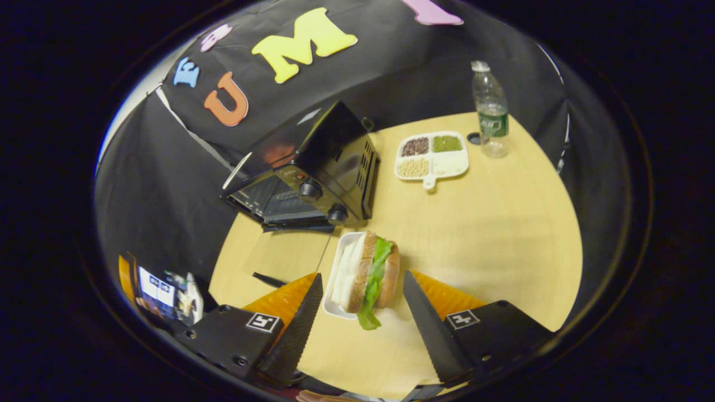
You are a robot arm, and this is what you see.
**Question:** What is the Euclidean distance between the lettuce sandwich at (371, 271) and pixel (458, 95)? Tell me briefly.
**Answer:** Around 61.6 cm.

**Question:** Give me the direct distance from pixel (491, 221) to pixel (346, 314). Tell me briefly.
**Answer:** Best guess: 27.1 cm.

**Question:** Please tell me whether the lettuce sandwich at (371, 271) or pixel (470, 216) is farther from the camera. Tell me briefly.
**Answer:** That would be pixel (470, 216).

**Question:** At what distance from the camera does pixel (346, 314) appear? Tell me briefly.
**Answer:** Roughly 21.8 cm from the viewpoint.

**Question:** I want the one farther from the camera, pixel (458, 95) or pixel (486, 296). Tell me briefly.
**Answer:** pixel (458, 95)

**Question:** what depth is pixel (352, 268) at
Tell me briefly.
**Answer:** It's roughly 18.0 cm from the lens.

